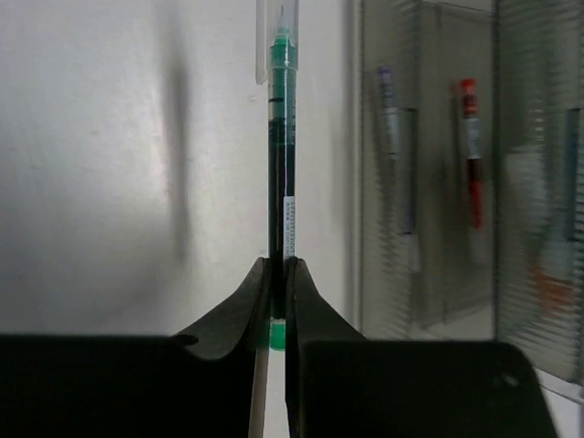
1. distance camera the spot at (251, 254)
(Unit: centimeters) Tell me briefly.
The spot at (251, 254) sits 23.7 cm from the camera.
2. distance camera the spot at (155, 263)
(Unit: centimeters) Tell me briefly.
The spot at (155, 263) sits 21.1 cm from the camera.
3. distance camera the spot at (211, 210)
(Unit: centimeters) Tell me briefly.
The spot at (211, 210) sits 22.3 cm from the camera.
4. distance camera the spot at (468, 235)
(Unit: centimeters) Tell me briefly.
The spot at (468, 235) sits 31.6 cm from the camera.
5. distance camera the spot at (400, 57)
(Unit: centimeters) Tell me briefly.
The spot at (400, 57) sits 24.1 cm from the camera.
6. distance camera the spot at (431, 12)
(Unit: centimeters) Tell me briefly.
The spot at (431, 12) sits 27.7 cm from the camera.
